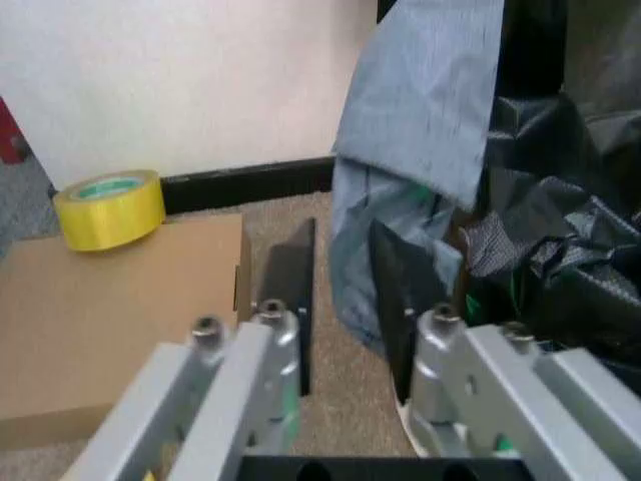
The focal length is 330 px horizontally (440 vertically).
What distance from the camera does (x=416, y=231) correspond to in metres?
0.14

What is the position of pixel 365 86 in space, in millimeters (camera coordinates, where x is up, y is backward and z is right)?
(51, -140, 19)

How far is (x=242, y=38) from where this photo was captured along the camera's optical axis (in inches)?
15.68

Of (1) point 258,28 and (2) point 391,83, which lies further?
(1) point 258,28

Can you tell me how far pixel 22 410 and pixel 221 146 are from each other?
314 millimetres

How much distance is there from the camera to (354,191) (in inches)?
5.55

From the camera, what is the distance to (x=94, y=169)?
1.529 feet

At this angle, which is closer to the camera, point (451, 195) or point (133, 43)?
point (451, 195)

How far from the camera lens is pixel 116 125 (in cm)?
43.7

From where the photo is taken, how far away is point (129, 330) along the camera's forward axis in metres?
0.34

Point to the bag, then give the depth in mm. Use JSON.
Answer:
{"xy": [421, 111], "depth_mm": 130}

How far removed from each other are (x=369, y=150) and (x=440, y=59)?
0.04m

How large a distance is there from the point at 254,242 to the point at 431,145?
0.39 meters

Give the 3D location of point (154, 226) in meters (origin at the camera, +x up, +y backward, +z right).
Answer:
(0.016, -0.415, -0.212)

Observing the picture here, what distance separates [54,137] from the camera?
432 mm

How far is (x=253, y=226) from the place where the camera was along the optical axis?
0.51 metres

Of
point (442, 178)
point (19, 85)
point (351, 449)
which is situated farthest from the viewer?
point (19, 85)

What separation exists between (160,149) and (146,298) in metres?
0.18
